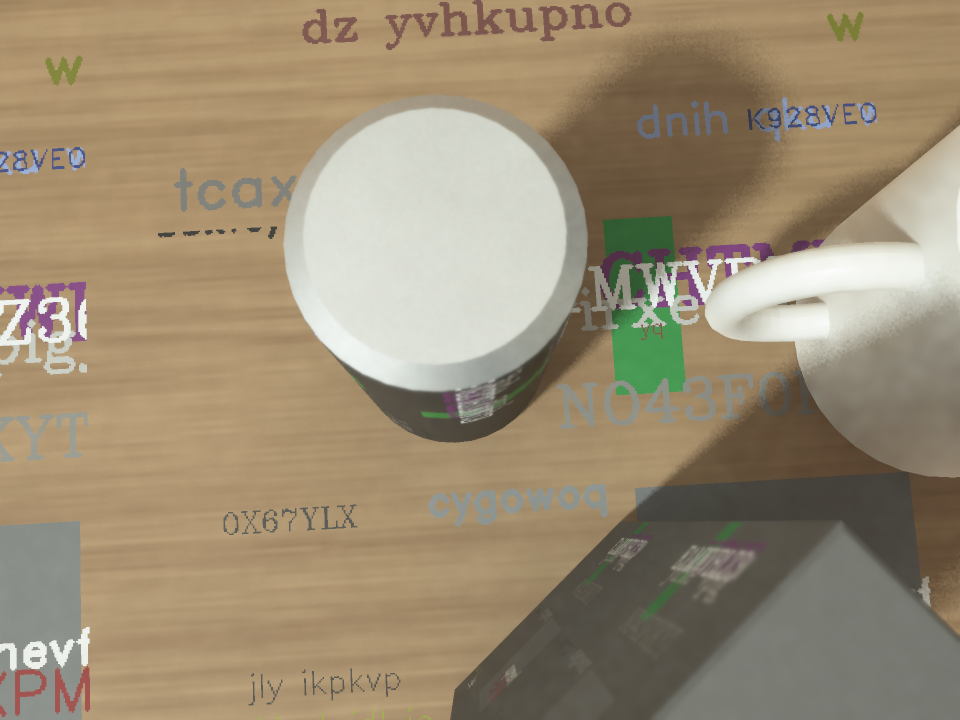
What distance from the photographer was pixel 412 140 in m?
0.195

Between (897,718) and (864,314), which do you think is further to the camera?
(864,314)

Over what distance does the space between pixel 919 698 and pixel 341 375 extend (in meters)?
0.225

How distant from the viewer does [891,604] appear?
121 mm

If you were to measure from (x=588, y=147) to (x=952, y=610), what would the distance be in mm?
167

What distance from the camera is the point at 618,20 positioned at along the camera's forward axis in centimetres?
34.0

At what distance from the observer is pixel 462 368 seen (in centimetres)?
19.1

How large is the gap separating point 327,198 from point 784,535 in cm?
9.7

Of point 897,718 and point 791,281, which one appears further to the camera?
point 791,281

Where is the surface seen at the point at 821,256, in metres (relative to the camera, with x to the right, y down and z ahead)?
(0.070, -0.021, 0.232)

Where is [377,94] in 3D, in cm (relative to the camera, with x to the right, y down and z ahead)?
(-3.1, -7.9, 33.7)

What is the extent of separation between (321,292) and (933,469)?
0.191 m

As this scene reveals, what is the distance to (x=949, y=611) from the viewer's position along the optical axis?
1.034 ft

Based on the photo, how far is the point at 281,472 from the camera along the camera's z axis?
1.052 feet

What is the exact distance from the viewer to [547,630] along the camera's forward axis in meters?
0.252

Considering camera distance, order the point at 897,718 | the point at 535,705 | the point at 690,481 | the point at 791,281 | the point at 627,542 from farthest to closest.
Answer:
the point at 690,481
the point at 627,542
the point at 791,281
the point at 535,705
the point at 897,718

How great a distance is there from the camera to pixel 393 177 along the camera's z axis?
194 millimetres

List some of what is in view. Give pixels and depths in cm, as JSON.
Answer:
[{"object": "mug", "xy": [873, 338], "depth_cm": 26.6}]
